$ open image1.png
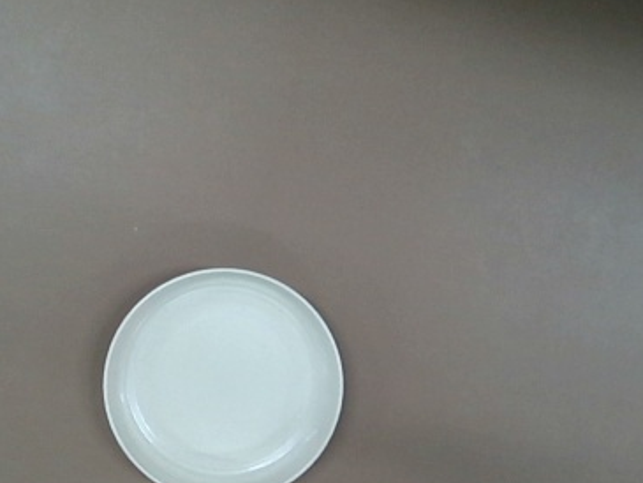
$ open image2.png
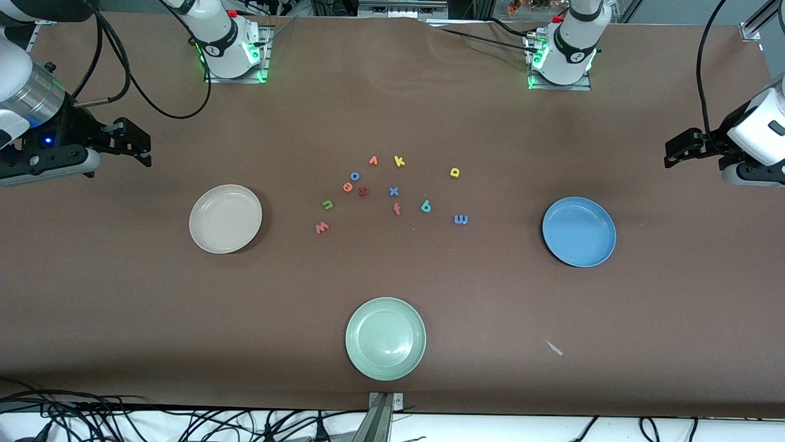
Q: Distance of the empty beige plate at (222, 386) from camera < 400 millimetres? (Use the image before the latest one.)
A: No
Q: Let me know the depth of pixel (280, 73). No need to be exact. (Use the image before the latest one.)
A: 580 millimetres
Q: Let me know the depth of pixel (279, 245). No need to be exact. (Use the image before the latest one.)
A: 580 millimetres
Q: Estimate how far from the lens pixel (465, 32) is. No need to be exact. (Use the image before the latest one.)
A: 598 millimetres
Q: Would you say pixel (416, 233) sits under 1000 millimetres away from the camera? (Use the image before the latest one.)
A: Yes
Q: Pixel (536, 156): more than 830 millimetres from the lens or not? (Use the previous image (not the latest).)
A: No
